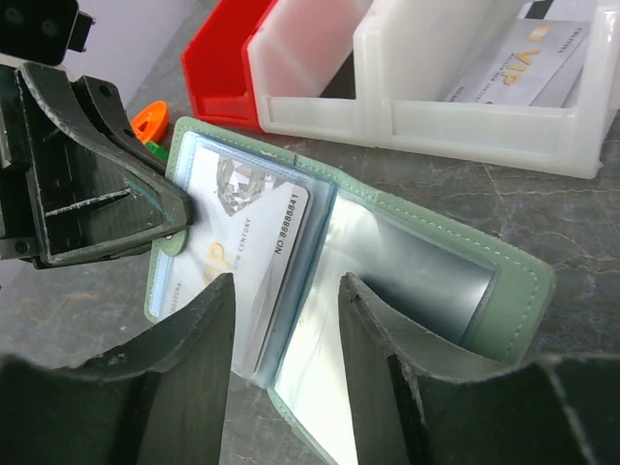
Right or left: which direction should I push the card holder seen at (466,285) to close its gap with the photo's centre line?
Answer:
left
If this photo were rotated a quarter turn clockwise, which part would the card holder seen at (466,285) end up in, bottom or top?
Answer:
bottom
